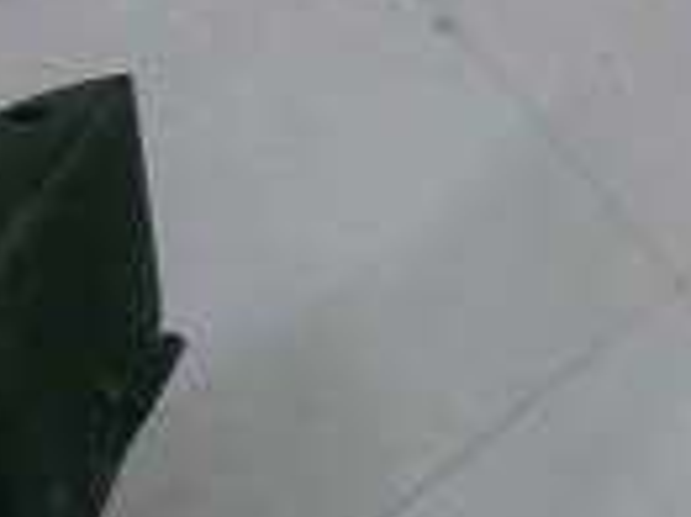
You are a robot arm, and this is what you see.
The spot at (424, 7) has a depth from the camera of 167 millimeters.
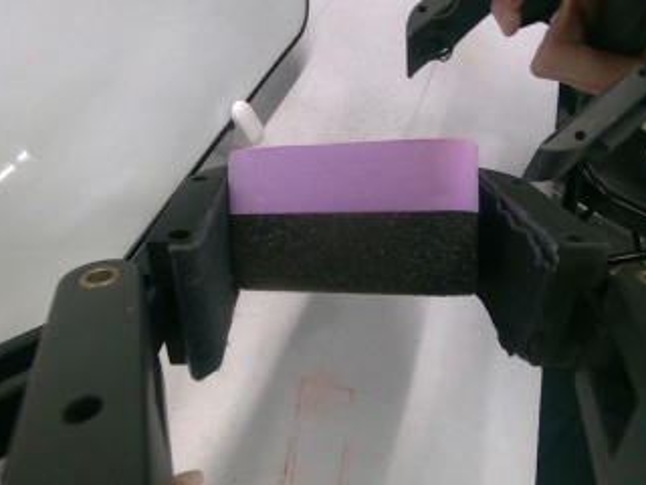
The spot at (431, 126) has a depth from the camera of 296 millimeters.
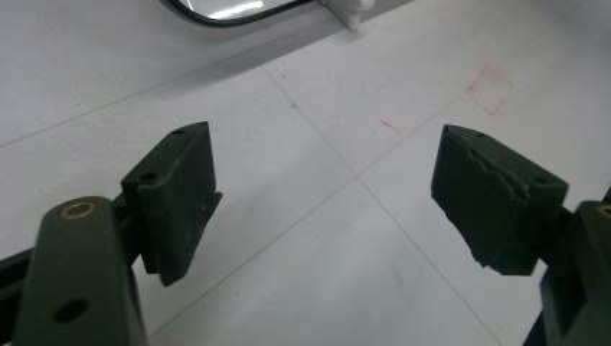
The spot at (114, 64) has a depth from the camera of 151 millimeters.
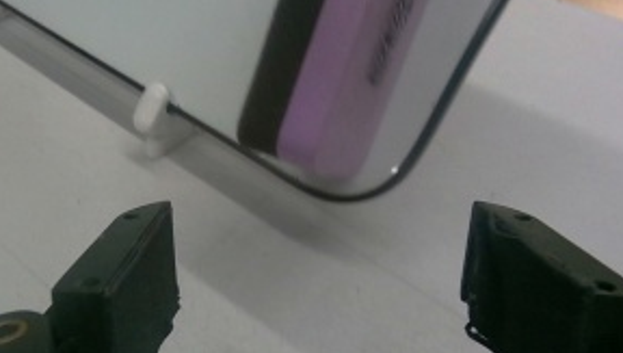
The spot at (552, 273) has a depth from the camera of 76 millimeters.
